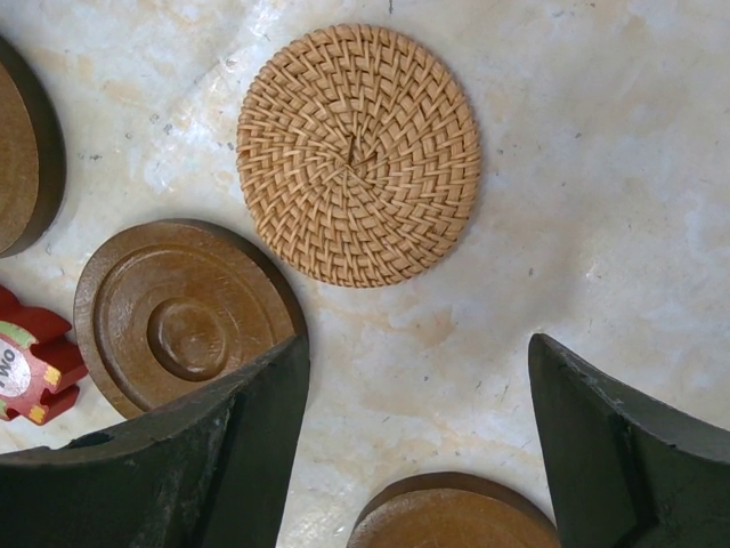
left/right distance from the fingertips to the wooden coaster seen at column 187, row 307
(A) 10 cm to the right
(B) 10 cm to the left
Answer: (B) 10 cm to the left
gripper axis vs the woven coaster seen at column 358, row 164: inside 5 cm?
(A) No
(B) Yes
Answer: (B) Yes
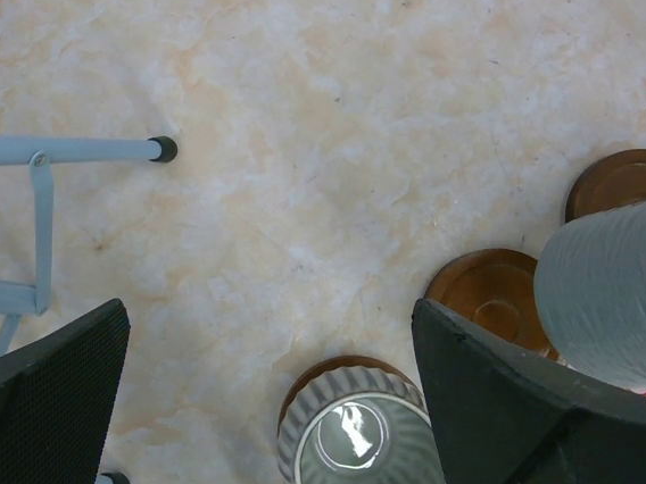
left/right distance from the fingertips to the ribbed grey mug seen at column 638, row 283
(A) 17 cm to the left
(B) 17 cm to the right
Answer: (B) 17 cm to the right
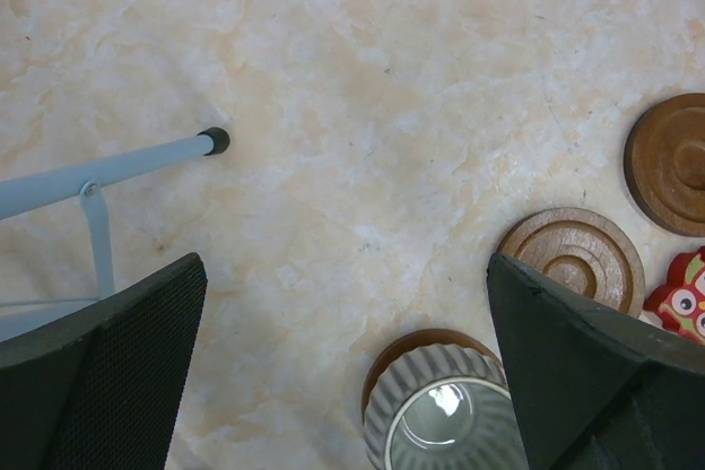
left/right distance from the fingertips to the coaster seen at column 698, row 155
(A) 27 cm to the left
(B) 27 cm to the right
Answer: (B) 27 cm to the right
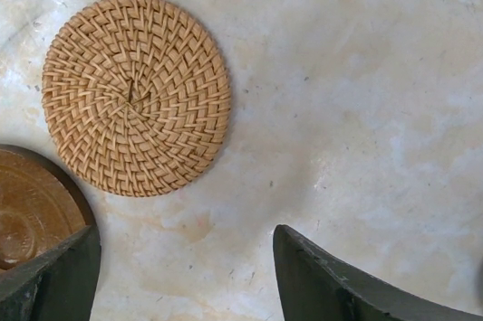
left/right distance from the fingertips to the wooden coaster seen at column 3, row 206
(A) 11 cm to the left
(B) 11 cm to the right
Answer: (A) 11 cm to the left
